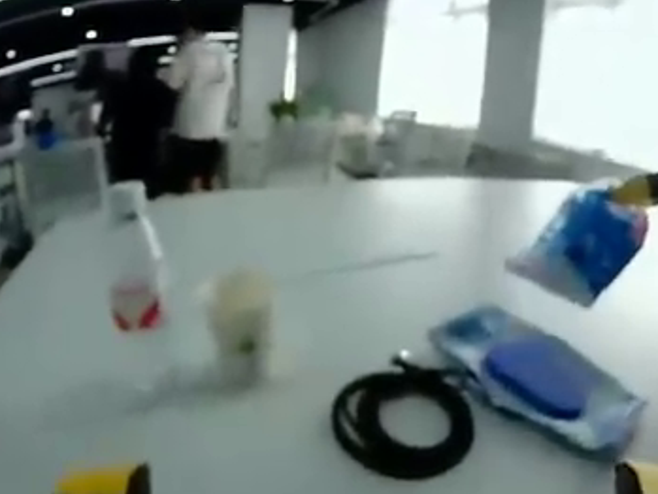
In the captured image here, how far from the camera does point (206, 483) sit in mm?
225

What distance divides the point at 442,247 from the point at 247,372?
436 millimetres

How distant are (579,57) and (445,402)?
2.783 metres

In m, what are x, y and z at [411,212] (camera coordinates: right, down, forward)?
(0.183, -0.080, 0.881)

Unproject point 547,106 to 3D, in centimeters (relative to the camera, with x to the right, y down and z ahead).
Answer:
(149.8, -105.2, 241.9)

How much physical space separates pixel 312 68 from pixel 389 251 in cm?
595.1

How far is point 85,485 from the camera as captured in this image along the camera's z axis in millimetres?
76

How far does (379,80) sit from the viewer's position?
4.420 meters

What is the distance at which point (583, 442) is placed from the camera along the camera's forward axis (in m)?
0.231

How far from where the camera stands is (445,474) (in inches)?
9.09

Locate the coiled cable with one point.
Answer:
(404,419)

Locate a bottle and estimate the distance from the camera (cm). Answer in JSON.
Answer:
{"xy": [136, 276], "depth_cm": 28.1}

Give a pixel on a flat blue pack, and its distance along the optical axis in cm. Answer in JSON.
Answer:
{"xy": [538, 379], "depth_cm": 30.5}

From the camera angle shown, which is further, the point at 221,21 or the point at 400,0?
the point at 221,21

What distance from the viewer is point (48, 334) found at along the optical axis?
38.9cm

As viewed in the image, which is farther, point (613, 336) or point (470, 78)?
point (470, 78)

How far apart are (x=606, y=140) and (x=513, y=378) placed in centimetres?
244.4

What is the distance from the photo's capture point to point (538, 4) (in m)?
2.308

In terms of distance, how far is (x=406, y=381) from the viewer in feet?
1.026

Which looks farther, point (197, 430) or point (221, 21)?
point (221, 21)

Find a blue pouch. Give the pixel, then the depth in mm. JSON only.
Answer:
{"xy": [581, 246], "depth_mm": 287}
